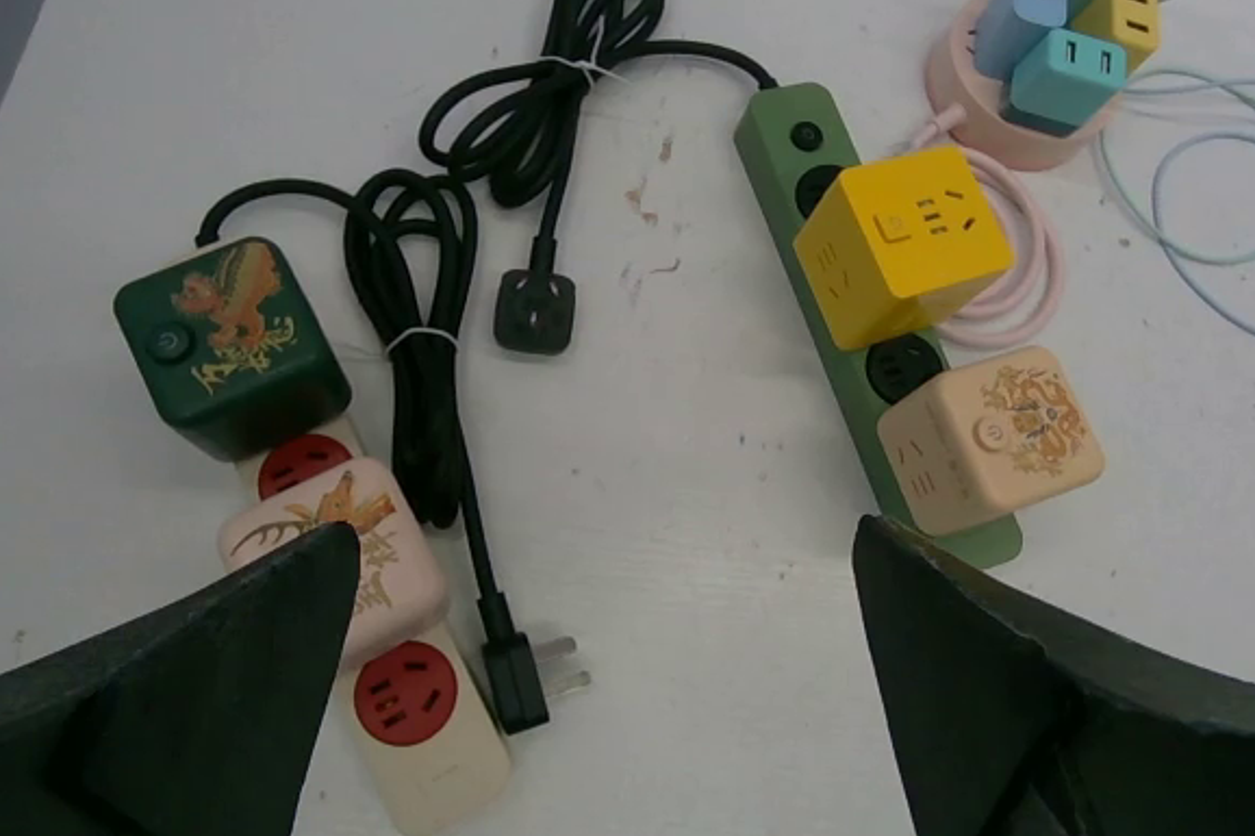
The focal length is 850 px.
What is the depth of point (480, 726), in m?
0.31
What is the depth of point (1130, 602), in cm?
39.4
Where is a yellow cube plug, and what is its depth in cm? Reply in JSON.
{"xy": [904, 239], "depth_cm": 33.1}
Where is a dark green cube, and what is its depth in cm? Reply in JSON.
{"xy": [229, 344], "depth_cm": 27.6}
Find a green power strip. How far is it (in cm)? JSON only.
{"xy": [793, 137], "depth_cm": 40.9}
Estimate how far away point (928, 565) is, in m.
0.11
